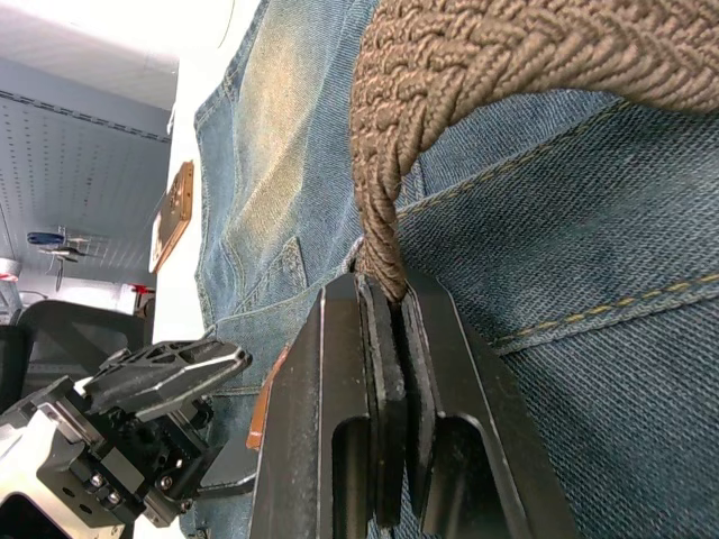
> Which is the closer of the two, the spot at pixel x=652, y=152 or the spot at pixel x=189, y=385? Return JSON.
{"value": "spot at pixel x=652, y=152"}
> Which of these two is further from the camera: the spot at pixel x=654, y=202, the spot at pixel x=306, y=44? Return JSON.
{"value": "spot at pixel x=306, y=44"}
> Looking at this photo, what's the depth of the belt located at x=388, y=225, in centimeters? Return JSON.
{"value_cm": 7.7}
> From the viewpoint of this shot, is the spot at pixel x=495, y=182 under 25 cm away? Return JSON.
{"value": true}
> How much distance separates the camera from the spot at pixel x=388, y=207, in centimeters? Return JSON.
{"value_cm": 7.4}
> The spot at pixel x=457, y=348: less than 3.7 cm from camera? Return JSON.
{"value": false}
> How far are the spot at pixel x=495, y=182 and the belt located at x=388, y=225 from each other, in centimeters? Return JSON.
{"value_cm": 3.8}
